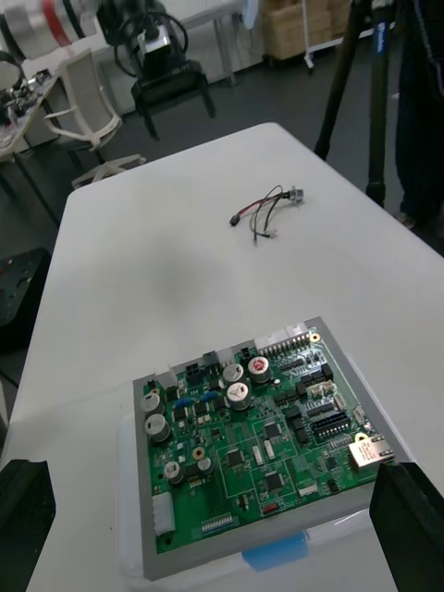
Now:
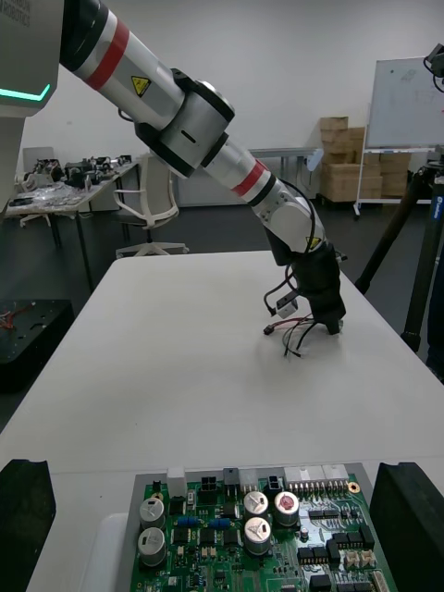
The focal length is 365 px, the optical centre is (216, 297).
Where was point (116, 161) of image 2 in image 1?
[34, 80]
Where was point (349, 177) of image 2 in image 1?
[293, 23]
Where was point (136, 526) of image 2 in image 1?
[142, 418]
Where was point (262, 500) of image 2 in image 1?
[238, 369]
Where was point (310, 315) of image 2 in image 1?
[271, 194]
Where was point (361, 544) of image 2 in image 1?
[323, 378]
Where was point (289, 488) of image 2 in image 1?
[261, 354]
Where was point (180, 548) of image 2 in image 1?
[181, 422]
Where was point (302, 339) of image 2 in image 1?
[267, 220]
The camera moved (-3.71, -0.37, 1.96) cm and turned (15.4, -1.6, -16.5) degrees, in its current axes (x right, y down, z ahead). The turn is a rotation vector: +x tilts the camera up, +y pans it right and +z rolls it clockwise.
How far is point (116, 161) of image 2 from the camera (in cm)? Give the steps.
Same point in image 1: (34, 80)
Lens distortion: small
Corrected for the turn = (34, 80) rotated by (-15.4, 1.6, 16.5) degrees = (114, 163)
Disparity in x = 114 - 116 = -2 px, too small to triangulate
Estimated depth ≈ 423.9 cm
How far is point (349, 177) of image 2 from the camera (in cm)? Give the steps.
Same point in image 1: (293, 23)
Lens distortion: small
Corrected for the turn = (293, 23) rotated by (-15.4, 1.6, 16.5) degrees = (345, 179)
Disparity in x = 345 - 349 = -4 px, too small to triangulate
Estimated depth ≈ 452.8 cm
